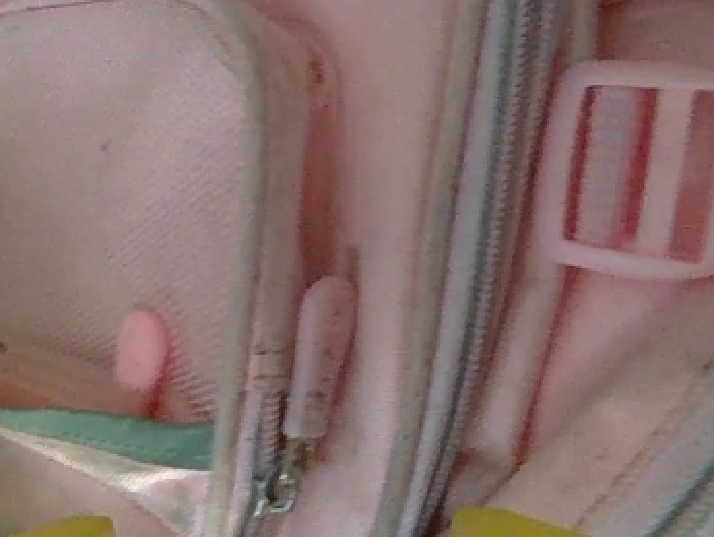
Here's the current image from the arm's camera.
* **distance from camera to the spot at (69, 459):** 17.6 cm
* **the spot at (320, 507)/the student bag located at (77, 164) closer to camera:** the spot at (320, 507)
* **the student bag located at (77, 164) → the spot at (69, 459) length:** 6.8 cm
